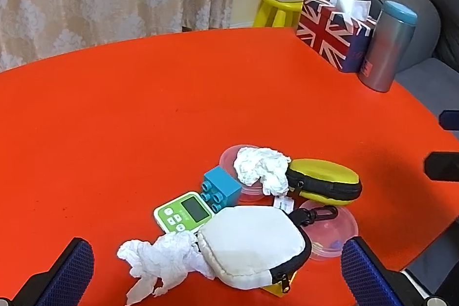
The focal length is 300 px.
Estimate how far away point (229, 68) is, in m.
0.470
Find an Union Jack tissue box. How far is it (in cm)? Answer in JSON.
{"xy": [338, 38], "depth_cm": 48.6}
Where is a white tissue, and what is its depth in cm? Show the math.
Pixel: (256, 164)
Opposite edges: (234, 169), (285, 173)
Apparent size = √((285 − 234)² + (173 − 169)²) = 51 px
Real size ≈ 4.6 cm
Distance from the camera = focal length × real size / apparent size = 300 × 4.6 / 51 = 27.1 cm
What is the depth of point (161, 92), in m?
0.405
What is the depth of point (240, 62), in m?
0.487
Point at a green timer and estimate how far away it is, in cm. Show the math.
Pixel: (185, 212)
Opposite edges: (161, 228), (205, 203)
Apparent size = √((205 − 161)² + (228 − 203)²) = 51 px
Real size ≈ 4.7 cm
Distance from the camera = focal length × real size / apparent size = 300 × 4.7 / 51 = 27.6 cm
